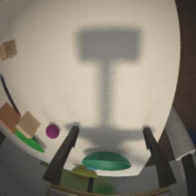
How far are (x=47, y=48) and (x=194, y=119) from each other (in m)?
2.16

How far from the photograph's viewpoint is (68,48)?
0.08 m

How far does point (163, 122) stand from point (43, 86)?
0.19 metres

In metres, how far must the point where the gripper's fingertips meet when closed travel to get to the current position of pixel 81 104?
0.06

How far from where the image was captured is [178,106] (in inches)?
36.69

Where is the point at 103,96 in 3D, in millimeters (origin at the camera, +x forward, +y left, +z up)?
(105, -7, 2)

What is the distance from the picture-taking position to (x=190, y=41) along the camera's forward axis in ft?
1.51

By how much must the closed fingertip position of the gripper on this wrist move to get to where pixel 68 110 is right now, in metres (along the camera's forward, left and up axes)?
(0.003, 0.063, 0.028)

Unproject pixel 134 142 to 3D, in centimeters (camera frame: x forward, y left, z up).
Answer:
(15.8, -7.0, -9.0)

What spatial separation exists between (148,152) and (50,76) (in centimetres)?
27.0

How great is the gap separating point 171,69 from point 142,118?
0.08 meters

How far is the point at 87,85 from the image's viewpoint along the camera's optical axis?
0.10 meters

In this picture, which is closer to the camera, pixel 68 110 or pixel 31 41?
pixel 31 41

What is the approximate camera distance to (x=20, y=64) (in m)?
0.10

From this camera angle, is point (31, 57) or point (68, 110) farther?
point (68, 110)

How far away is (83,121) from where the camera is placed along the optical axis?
0.14 m

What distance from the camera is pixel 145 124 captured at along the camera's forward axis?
0.401 feet

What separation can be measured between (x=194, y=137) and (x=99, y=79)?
2.33m

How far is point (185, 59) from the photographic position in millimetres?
592

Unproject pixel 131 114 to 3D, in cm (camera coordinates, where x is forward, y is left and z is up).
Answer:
(11.4, -4.3, -2.1)

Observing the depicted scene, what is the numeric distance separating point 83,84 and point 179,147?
37.6 centimetres

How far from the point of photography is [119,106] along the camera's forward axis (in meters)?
0.11
